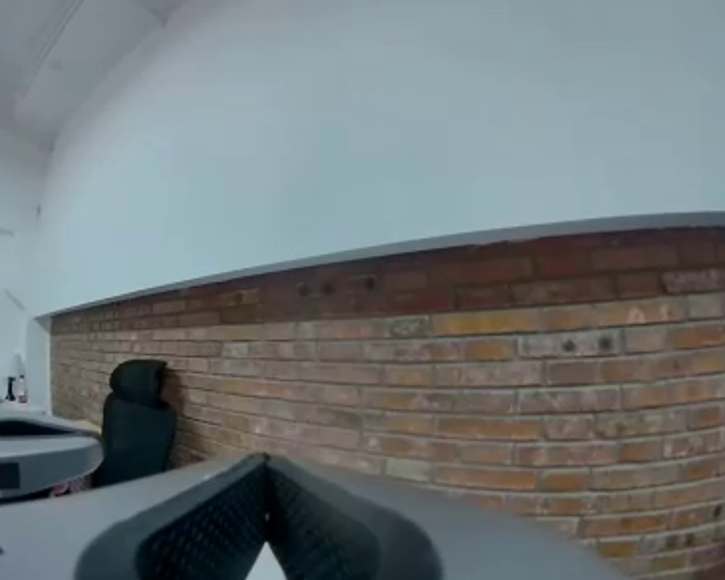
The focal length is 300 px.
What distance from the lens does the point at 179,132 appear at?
92.1 centimetres

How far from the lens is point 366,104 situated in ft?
2.30

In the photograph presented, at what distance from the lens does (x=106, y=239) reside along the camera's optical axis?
3.343 ft

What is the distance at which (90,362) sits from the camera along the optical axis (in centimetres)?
120.0

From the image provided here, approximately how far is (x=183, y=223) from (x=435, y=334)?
2.707 feet

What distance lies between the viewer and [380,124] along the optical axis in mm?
684

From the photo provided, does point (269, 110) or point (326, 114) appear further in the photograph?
point (269, 110)

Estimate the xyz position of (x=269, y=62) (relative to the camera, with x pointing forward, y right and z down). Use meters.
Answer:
(0.823, -0.257, -0.750)

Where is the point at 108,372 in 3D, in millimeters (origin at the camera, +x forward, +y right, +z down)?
(1129, -1277, 418)

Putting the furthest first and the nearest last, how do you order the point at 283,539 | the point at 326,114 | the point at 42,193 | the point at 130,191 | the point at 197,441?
the point at 42,193, the point at 130,191, the point at 197,441, the point at 326,114, the point at 283,539

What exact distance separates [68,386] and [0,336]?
0.72 metres

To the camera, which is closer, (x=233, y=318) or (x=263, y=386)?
(x=263, y=386)

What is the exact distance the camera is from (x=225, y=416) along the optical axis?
872 millimetres

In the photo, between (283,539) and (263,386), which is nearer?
(283,539)

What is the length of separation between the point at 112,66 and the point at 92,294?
160.5cm

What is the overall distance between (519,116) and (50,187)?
2804 mm

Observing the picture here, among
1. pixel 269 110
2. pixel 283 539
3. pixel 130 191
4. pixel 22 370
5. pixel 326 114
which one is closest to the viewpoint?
pixel 283 539

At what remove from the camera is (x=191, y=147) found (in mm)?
884

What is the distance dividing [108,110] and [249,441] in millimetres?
1974

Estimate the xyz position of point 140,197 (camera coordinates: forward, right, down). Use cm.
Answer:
(95.7, -86.1, -39.7)

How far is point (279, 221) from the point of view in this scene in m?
0.73

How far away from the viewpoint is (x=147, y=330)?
1050 mm

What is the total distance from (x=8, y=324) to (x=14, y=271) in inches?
16.77
